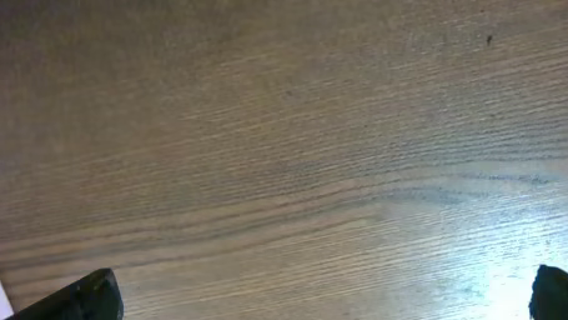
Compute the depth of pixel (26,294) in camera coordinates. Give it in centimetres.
It's roughly 26 cm from the lens.
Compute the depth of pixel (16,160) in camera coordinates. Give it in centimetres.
It's roughly 24 cm from the lens.
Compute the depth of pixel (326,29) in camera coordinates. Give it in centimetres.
It's roughly 21 cm from the lens.
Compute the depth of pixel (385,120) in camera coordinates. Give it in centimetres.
It's roughly 22 cm from the lens.
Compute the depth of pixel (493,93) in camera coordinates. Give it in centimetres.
It's roughly 21 cm from the lens.
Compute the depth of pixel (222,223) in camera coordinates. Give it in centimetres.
It's roughly 24 cm from the lens.
